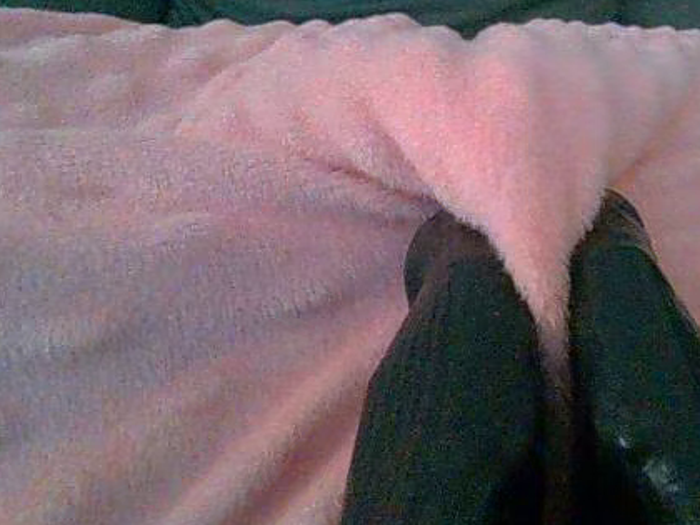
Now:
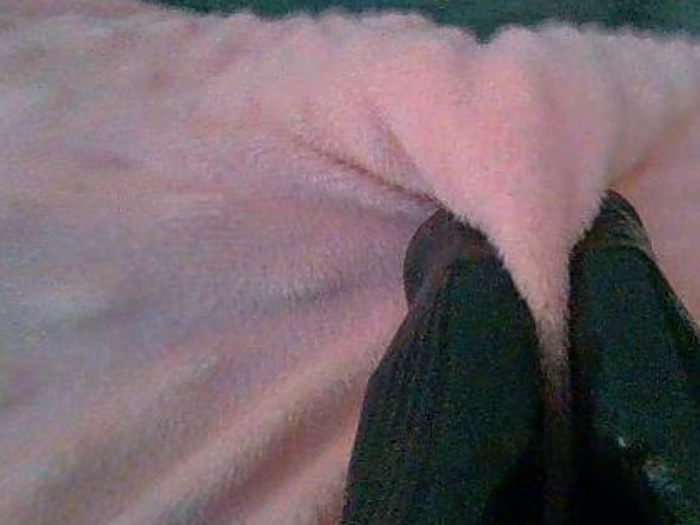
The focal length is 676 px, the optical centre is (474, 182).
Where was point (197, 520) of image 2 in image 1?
moved
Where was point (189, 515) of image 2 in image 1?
moved
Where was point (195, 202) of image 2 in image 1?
moved
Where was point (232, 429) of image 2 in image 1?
moved
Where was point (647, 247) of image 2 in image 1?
on the gripper
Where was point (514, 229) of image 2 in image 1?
moved
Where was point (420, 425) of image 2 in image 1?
on the gripper
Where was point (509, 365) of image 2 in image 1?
on the gripper
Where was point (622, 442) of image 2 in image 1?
on the gripper
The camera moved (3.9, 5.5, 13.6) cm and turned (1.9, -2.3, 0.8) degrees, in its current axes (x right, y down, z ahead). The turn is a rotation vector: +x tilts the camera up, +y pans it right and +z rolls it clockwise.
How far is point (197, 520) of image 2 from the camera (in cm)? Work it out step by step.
Match in image 1: it moved, so can't triangulate
Estimated depth ≈ 8.2 cm
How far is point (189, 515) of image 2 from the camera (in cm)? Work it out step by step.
Match in image 1: it moved, so can't triangulate
Estimated depth ≈ 8.2 cm
